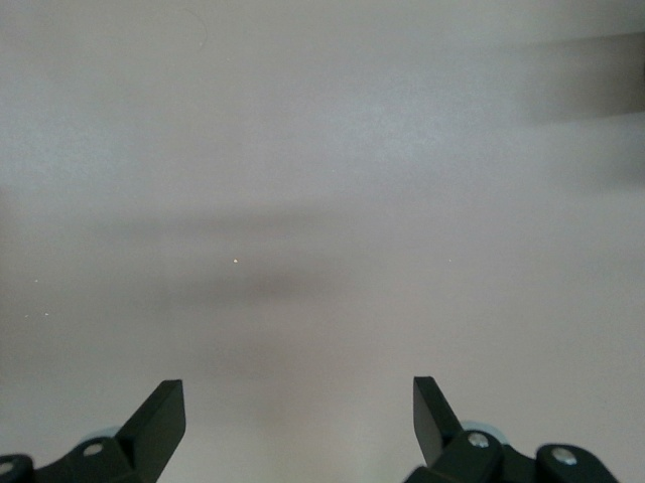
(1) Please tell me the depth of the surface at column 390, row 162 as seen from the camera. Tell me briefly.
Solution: 54.3cm from the camera.
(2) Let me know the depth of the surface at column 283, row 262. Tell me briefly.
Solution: Roughly 57.7cm from the viewpoint.
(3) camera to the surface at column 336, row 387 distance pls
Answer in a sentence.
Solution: The depth is 61.4cm.
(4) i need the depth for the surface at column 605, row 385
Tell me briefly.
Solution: About 59.5cm from the camera.
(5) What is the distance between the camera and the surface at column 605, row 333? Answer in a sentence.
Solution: The camera is 57.9cm from the surface at column 605, row 333.
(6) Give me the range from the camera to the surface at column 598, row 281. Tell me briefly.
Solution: About 56.3cm.
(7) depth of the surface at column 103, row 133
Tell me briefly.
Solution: About 55.0cm from the camera.
